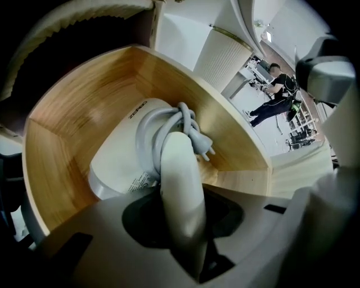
[request] i need the depth for the point at [128, 130]
1. 79 mm 2. 118 mm
[reply] 1
[request] depth of the hair dryer seen at [121, 163]
1. 156 mm 2. 73 mm
[reply] 2
[request] Please compare the point at [225, 95] and the point at [169, 146] and say which is nearer to the camera.
1. the point at [225, 95] 2. the point at [169, 146]
[reply] 2
[request] I need the actual distance from the hair dryer seen at [121, 163] to the point at [128, 130], not the on-screen one.
1. 53 mm 2. 21 mm 3. 34 mm 4. 14 mm
[reply] 3
[request] From the camera's point of view, which is nearer: the point at [199, 179] or the point at [255, 128]?
1. the point at [199, 179] 2. the point at [255, 128]
[reply] 1
